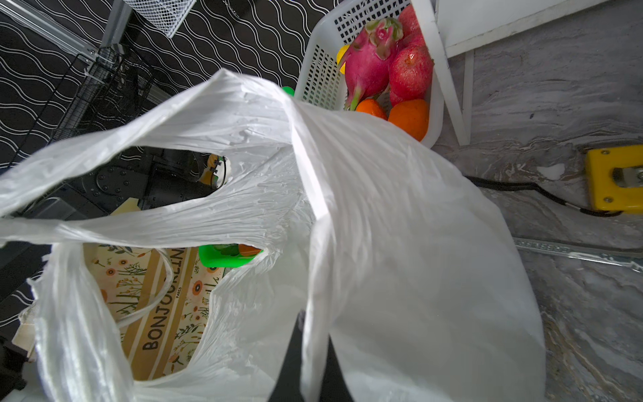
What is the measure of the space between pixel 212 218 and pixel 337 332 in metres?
0.134

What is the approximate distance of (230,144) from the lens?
0.456ft

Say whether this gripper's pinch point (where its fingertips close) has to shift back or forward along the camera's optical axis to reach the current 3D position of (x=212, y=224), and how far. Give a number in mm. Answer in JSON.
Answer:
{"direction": "forward", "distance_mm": 110}

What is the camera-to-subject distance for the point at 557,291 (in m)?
0.218

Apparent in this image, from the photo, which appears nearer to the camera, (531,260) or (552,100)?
(531,260)

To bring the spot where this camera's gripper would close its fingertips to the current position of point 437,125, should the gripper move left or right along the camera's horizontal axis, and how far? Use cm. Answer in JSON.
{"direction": "right", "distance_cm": 13.7}

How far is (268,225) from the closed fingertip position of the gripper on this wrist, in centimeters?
13.8

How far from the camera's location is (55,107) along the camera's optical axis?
56.0 cm

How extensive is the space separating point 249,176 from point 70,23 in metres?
0.773

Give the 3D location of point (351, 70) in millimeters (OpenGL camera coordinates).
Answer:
(65, 184, -354)

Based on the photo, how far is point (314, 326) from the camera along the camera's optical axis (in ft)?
0.265

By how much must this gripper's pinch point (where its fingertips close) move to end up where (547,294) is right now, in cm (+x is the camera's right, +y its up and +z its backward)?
(23.6, -4.2, -12.7)

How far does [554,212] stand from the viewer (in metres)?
0.236

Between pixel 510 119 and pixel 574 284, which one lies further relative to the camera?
pixel 510 119

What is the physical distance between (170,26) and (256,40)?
209 mm

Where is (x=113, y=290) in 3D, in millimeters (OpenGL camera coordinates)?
(-368, -169, -421)

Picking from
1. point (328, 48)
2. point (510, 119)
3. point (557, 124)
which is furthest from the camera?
point (328, 48)

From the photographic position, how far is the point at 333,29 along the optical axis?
1.571 feet

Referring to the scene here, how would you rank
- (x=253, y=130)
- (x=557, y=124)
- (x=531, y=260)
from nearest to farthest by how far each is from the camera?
1. (x=253, y=130)
2. (x=531, y=260)
3. (x=557, y=124)

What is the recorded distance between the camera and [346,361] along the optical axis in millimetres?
143

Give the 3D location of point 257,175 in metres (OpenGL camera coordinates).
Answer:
(-0.044, 0.015, -0.187)

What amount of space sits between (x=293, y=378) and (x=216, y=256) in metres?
0.490

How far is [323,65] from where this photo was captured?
48.7 cm

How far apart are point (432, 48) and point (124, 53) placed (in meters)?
0.716

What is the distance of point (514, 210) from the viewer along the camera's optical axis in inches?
10.15

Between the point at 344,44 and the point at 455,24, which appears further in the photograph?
the point at 344,44

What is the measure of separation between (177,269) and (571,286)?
2.063 feet
